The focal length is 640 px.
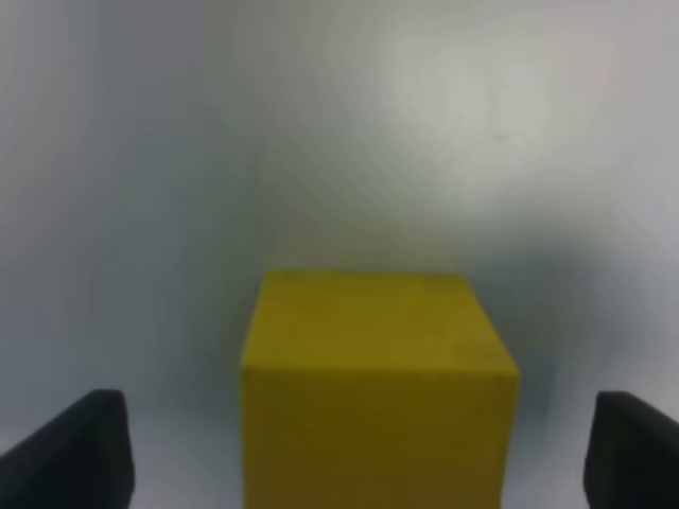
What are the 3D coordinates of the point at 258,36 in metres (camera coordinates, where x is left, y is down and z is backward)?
(0.015, -0.037, -0.109)

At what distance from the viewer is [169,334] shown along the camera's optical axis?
5.15 inches

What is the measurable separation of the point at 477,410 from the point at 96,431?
0.064 m

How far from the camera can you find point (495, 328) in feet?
0.441

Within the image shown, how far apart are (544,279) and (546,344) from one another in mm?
15

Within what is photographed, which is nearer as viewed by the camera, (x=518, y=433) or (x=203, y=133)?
(x=203, y=133)

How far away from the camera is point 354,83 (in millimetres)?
113

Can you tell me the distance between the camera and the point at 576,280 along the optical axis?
128mm

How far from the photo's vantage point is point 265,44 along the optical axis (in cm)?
10.9

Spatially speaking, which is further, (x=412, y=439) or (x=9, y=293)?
(x=9, y=293)

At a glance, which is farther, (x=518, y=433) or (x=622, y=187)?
(x=518, y=433)

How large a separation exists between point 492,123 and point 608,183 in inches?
1.00

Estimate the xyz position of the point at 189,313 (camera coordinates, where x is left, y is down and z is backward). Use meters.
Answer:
(0.031, 0.011, -0.129)

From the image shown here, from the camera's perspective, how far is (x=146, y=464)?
0.473 ft

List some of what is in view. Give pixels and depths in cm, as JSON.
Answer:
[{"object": "yellow cube", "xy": [377, 387], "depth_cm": 9.6}]

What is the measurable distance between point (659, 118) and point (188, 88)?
84 millimetres

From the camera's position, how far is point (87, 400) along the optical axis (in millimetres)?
117

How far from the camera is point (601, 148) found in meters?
0.120
